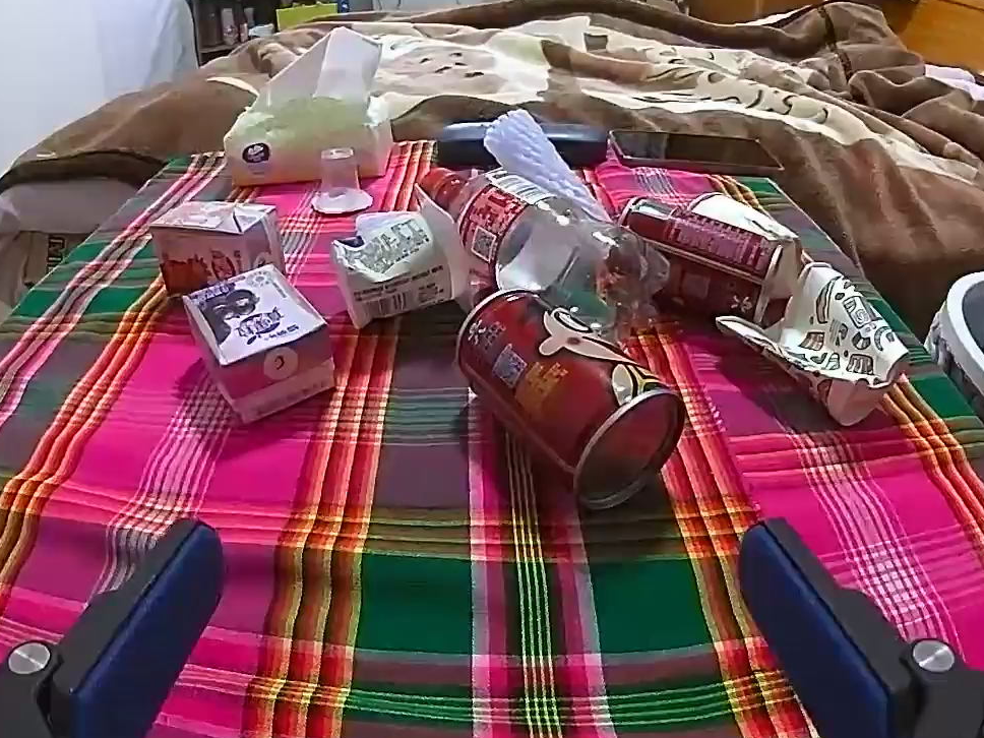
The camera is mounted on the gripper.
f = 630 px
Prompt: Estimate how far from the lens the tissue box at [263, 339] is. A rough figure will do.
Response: 25 cm

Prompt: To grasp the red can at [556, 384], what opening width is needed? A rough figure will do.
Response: 5 cm

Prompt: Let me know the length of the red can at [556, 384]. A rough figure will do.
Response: 10 cm

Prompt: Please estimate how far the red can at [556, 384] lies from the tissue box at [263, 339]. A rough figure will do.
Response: 12 cm

